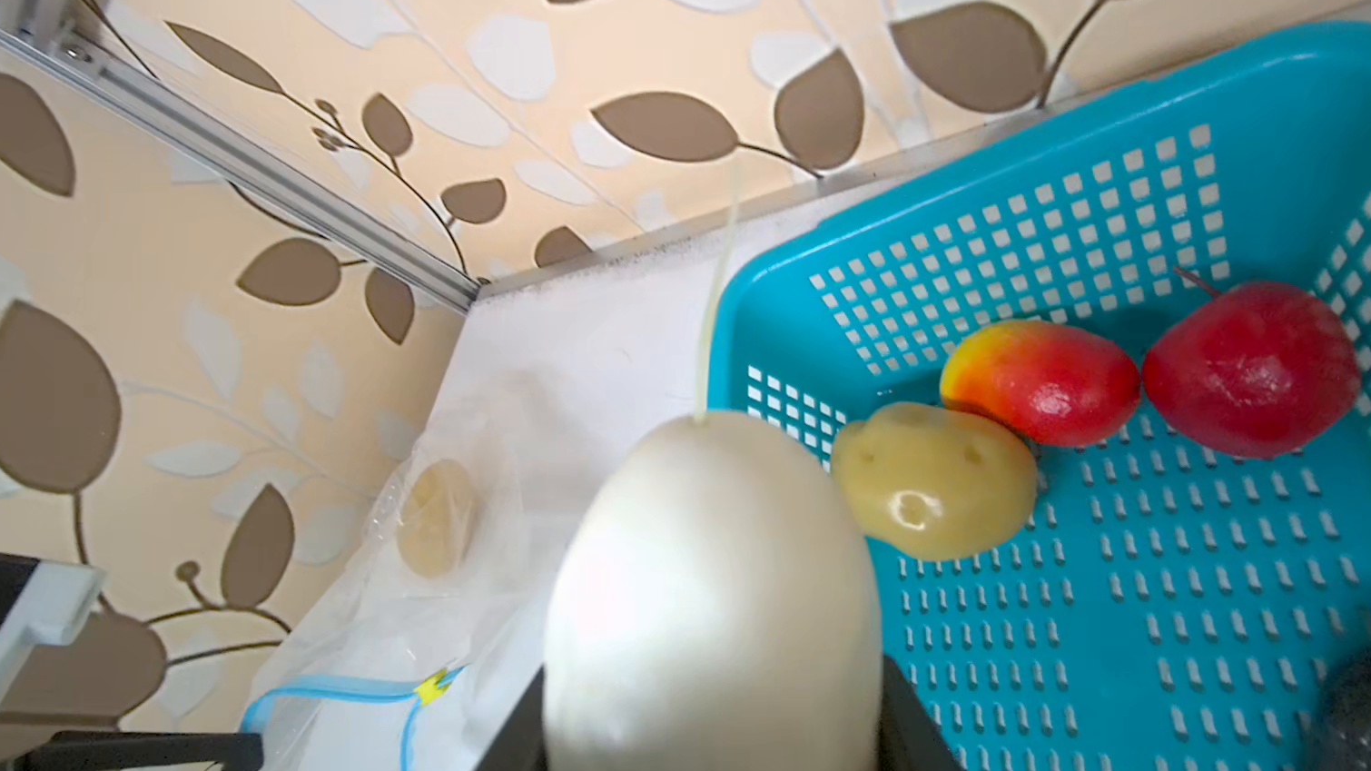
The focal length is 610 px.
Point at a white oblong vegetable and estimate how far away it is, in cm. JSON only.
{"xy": [714, 617], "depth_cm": 6.9}
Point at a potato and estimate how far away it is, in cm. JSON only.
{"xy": [936, 490], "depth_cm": 26.7}
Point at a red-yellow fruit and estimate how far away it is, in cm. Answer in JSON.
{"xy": [1045, 381], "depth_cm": 26.3}
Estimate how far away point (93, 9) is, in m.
0.501
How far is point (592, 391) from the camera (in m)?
0.532
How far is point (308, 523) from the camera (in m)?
0.655
